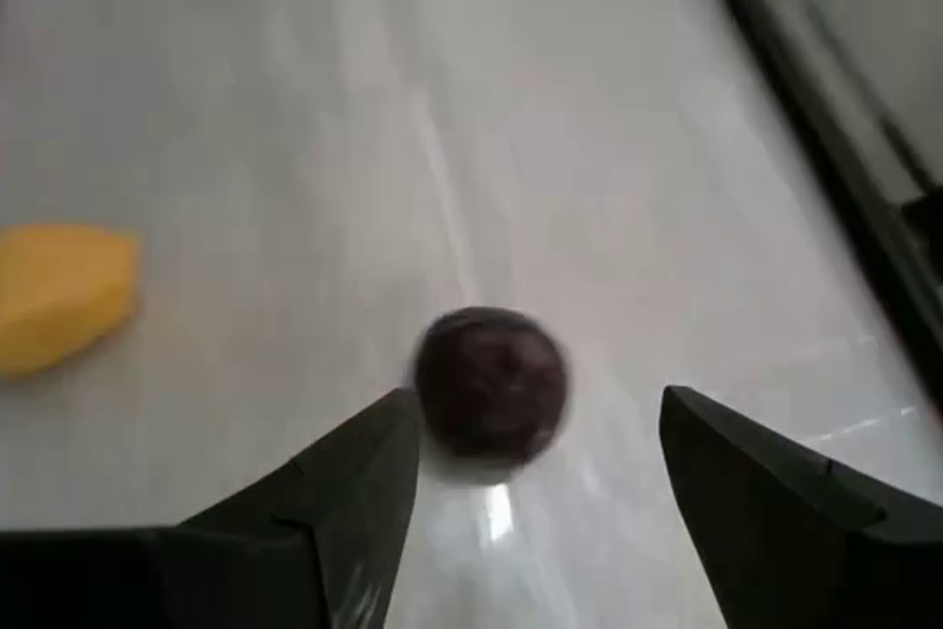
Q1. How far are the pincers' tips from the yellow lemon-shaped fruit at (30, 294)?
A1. 191 millimetres

